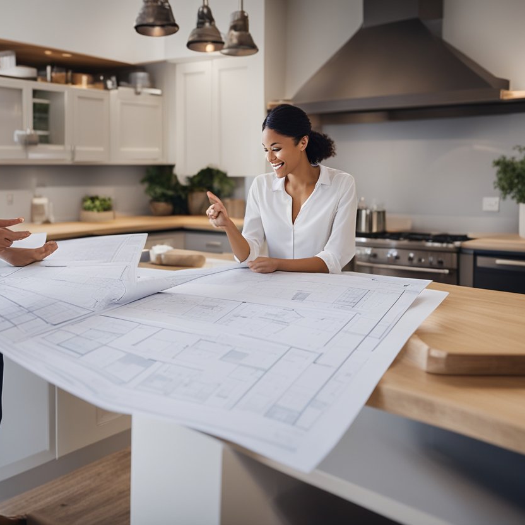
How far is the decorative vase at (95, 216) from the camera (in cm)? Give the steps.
Edge pixels: (79, 216), (115, 216)
True size ≈ 30.3 cm
Size in the image = 115 − 79 = 36 px
Focal length ≈ 600 px
Depth = focal length × true size ÷ size in the image = 600 × 30.3 ÷ 36 = 505.0 cm
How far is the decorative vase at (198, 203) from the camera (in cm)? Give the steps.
Edge pixels: (198, 191), (198, 215)
True size ≈ 21.7 cm
Size in the image = 215 − 191 = 24 px
Depth = focal length × true size ÷ size in the image = 600 × 21.7 ÷ 24 = 542.5 cm
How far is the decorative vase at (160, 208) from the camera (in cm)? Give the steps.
Edge pixels: (148, 207), (173, 209)
True size ≈ 22.5 cm
Size in the image = √((173 − 148)² + (209 − 207)²) = 25 px
Depth = focal length × true size ÷ size in the image = 600 × 22.5 ÷ 25 = 540.0 cm
